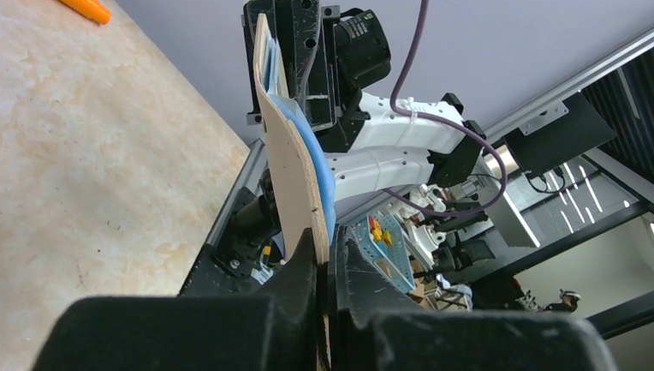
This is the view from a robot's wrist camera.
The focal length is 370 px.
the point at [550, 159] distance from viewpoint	903 mm
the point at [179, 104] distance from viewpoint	661 mm
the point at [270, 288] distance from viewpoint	88 mm
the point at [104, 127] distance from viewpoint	480 mm
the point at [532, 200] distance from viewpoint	4436 mm
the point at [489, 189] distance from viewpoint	1049 mm
